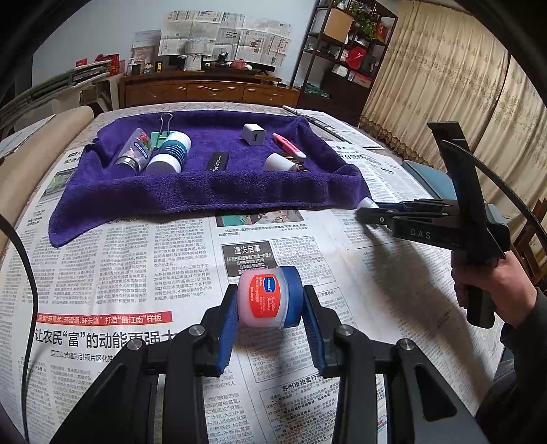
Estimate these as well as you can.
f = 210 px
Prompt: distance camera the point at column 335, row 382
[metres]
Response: 0.114 m

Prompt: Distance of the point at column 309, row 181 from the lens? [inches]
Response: 8.2 in

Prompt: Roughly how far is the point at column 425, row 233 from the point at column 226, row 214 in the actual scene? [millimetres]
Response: 180 mm

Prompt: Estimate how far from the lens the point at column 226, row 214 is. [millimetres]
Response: 194 mm

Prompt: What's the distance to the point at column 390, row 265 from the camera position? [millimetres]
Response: 201 mm

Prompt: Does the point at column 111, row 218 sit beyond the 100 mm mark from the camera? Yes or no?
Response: yes

